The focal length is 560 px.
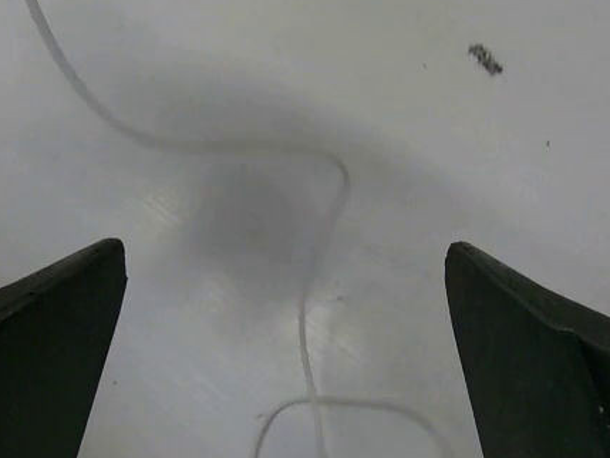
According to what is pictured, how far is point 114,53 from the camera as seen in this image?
0.42 metres

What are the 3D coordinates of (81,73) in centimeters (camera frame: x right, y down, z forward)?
(-17.0, -11.8, 41.4)

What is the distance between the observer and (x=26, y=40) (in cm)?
43.2

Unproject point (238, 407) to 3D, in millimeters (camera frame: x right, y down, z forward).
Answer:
(-38, 100, 322)

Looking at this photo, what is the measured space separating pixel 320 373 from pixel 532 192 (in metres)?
0.17

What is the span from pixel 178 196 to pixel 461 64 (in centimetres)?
21.4

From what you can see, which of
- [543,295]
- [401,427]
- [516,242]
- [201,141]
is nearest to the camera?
[543,295]

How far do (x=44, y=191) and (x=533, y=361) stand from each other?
1.198 ft

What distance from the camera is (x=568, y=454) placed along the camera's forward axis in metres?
0.08

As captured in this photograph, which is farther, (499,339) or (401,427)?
(401,427)

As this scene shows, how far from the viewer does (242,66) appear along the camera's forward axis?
39.9cm

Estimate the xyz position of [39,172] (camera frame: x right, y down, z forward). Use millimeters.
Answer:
(-187, -40, 389)

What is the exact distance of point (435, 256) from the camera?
33.6 centimetres

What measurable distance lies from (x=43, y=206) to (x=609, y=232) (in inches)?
14.28

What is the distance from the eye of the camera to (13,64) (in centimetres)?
42.6

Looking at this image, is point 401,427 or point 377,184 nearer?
point 401,427

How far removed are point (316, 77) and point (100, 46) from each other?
6.84 inches

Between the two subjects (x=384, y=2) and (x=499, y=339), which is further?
(x=384, y=2)

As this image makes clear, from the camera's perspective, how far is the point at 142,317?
34.5 centimetres

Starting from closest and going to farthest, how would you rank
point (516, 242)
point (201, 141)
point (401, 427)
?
point (401, 427) → point (516, 242) → point (201, 141)

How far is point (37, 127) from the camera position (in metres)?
0.40

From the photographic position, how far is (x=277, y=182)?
0.36 m

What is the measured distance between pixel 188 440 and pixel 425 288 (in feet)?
0.52
